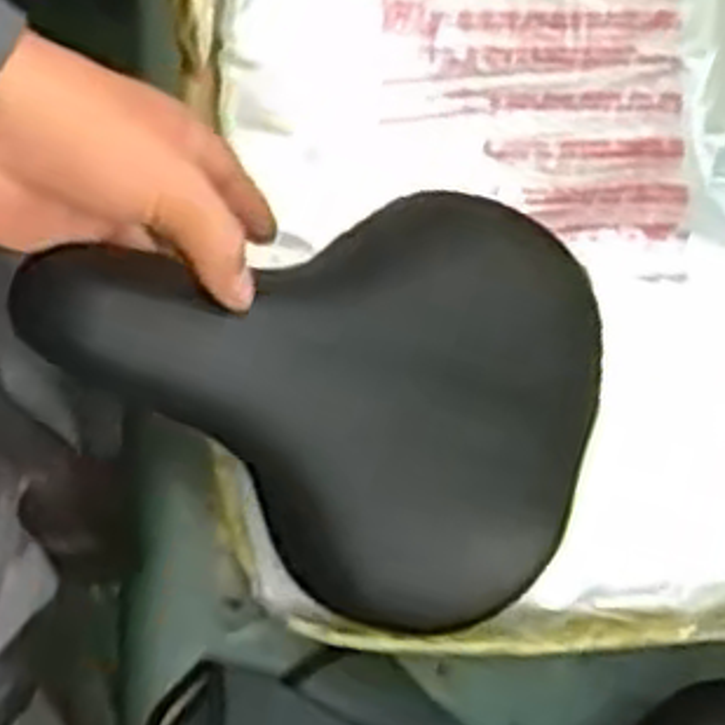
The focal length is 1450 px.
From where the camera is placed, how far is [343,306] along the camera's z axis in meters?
0.585

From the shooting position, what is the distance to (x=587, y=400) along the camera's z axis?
59.6 centimetres

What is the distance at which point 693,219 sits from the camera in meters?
0.710

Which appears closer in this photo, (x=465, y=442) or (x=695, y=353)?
(x=465, y=442)

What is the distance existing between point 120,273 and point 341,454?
11.5 cm

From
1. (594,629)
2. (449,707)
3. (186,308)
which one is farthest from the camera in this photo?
(449,707)

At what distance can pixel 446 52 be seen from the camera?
2.424 feet

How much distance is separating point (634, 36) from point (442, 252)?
0.694ft

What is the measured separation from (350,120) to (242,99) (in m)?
0.055

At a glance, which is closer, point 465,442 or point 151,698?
point 465,442

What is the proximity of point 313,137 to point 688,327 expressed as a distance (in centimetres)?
21.0

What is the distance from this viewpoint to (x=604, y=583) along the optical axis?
675 millimetres

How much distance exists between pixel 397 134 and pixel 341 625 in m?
0.250

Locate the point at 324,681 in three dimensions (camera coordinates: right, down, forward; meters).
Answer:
(-0.018, 0.158, 0.724)

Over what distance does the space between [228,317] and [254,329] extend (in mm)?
12

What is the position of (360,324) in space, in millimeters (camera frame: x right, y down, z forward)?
(-1, -15, 585)

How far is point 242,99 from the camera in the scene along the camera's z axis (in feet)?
2.384

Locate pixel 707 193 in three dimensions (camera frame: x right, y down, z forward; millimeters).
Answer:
(172, -84, 709)

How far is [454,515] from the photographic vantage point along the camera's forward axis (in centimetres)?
60.5

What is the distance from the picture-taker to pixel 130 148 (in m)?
0.501

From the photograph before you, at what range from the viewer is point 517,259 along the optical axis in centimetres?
60.2

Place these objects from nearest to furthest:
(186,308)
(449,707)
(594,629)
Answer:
(186,308) → (594,629) → (449,707)

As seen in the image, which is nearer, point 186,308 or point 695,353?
point 186,308
